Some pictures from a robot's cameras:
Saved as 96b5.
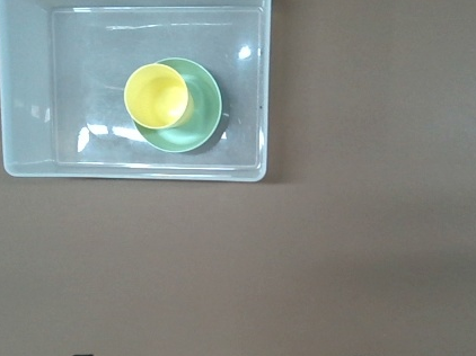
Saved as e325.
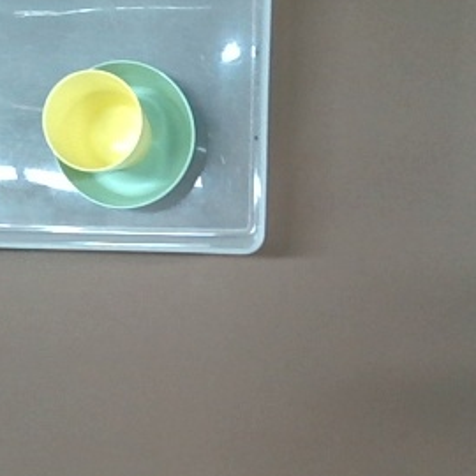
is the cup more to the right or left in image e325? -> left
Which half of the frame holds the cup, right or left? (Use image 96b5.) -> left
